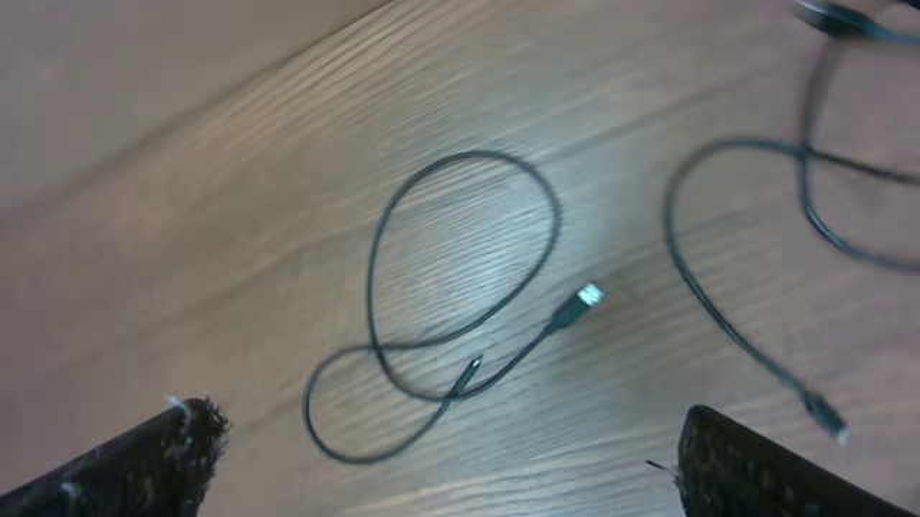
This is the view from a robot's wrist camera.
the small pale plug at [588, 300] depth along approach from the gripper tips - 0.222 metres.
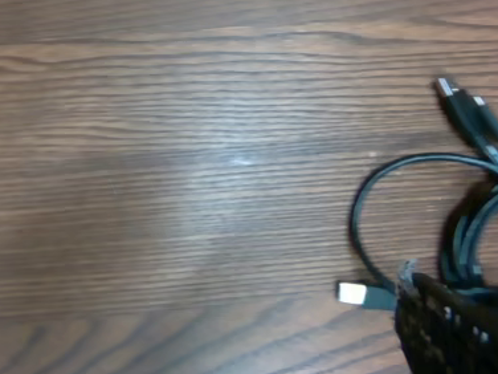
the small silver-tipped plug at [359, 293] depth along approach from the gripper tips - 0.108 metres.
